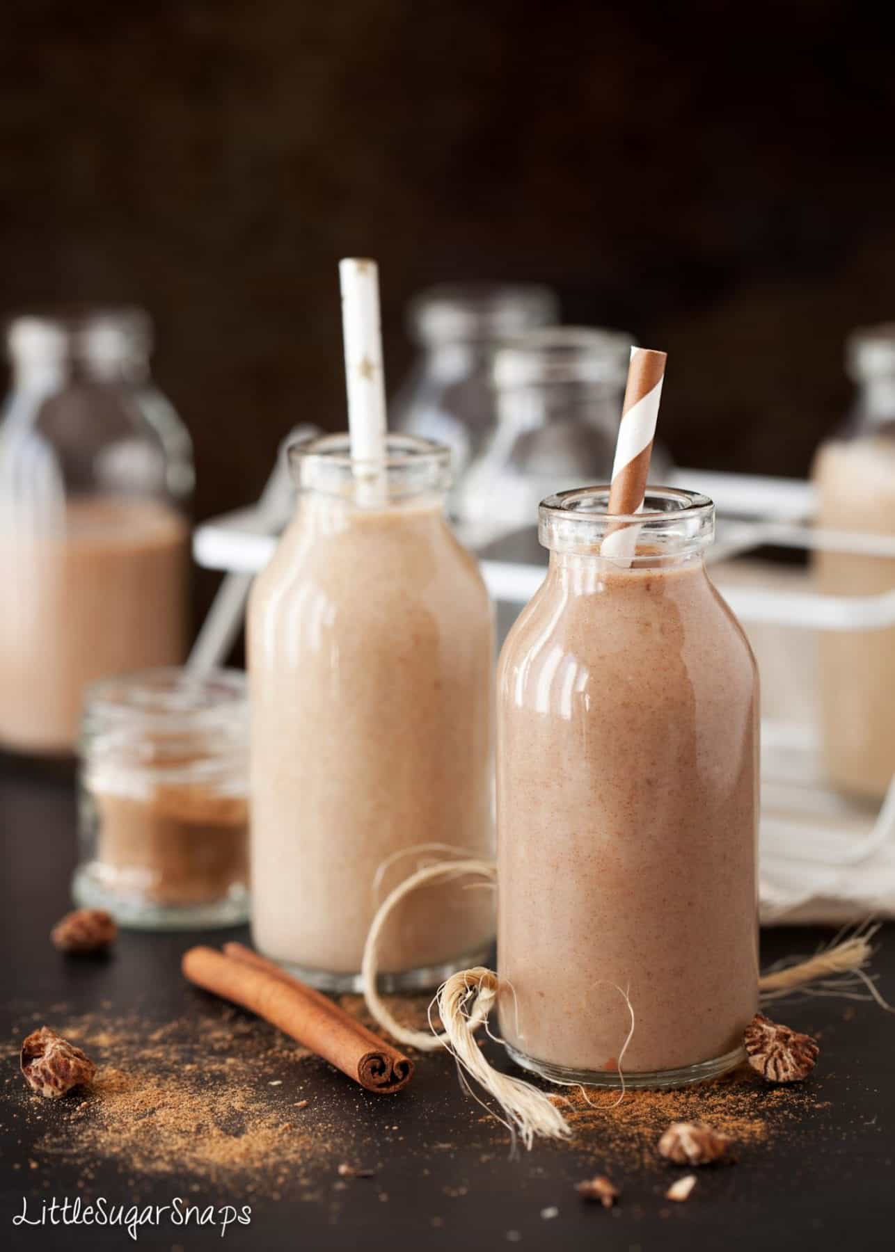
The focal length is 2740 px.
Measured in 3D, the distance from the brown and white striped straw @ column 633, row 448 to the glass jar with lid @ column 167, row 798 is 0.200 m.
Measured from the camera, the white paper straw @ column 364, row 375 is 0.648 m away.
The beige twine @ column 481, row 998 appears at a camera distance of 0.622 m.
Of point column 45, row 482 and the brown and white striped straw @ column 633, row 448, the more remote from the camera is point column 45, row 482.
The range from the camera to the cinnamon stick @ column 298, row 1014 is 0.640 m.
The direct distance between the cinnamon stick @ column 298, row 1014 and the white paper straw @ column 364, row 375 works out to 0.152 m.
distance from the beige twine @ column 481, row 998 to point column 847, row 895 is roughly 0.129 m
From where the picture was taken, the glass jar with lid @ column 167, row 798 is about 0.732 m away.
